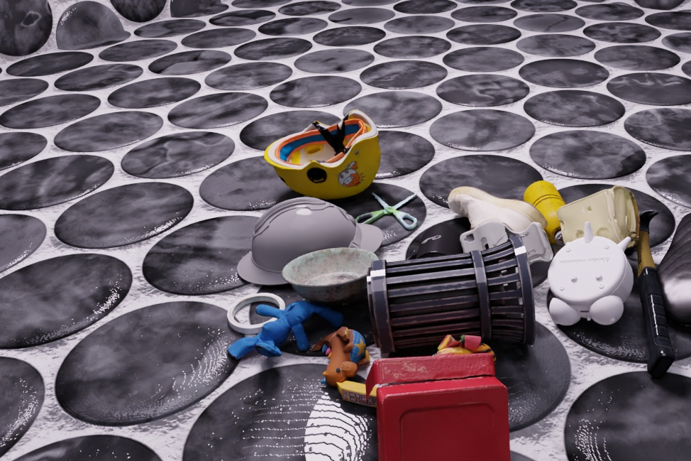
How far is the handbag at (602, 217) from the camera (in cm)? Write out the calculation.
Edge pixels: (557, 214), (639, 214)
Physical size ≈ 14.1 cm
Size in pixels = 639 - 557 = 82 px
Focal length ≈ 650 px
Depth = focal length × physical size / size in pixels = 650 × 14.1 / 82 = 111.8 cm
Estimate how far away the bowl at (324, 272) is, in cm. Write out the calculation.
Edge pixels: (282, 272), (368, 272)
Physical size ≈ 14.1 cm
Size in pixels = 368 - 282 = 86 px
Depth = focal length × physical size / size in pixels = 650 × 14.1 / 86 = 106.6 cm
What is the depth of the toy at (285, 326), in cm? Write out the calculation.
Edge pixels: (228, 351), (342, 315)
Physical size ≈ 18.2 cm
Size in pixels = √((342 - 228)² + (351 - 315)²) = 120 px
Depth = focal length × physical size / size in pixels = 650 × 18.2 / 120 = 98.6 cm
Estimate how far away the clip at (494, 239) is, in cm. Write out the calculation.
Edge pixels: (461, 234), (546, 276)
Physical size ≈ 16.0 cm
Size in pixels = √((546 - 461)² + (276 - 234)²) = 95 px
Depth = focal length × physical size / size in pixels = 650 × 16.0 / 95 = 109.5 cm
